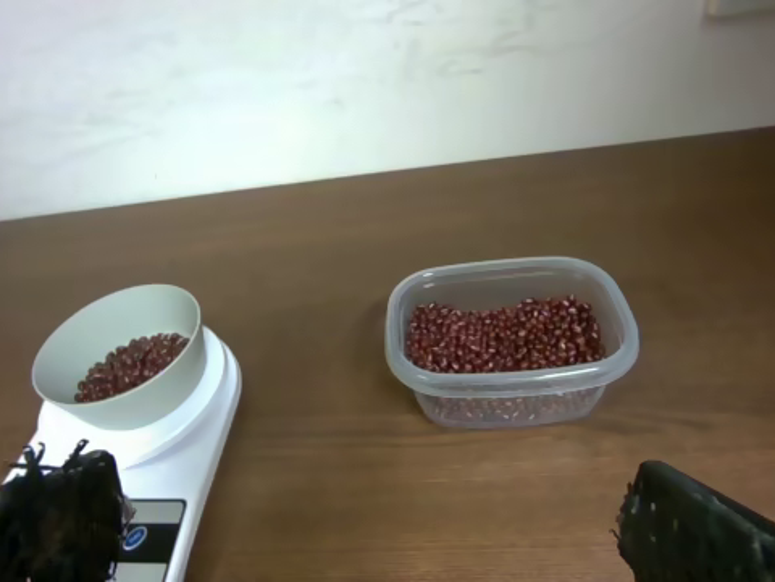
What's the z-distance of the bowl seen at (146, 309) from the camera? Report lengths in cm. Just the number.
42.3
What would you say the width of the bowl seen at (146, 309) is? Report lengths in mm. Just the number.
115
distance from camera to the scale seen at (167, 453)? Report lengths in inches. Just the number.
14.4
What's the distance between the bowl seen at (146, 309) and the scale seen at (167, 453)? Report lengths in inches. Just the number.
4.8
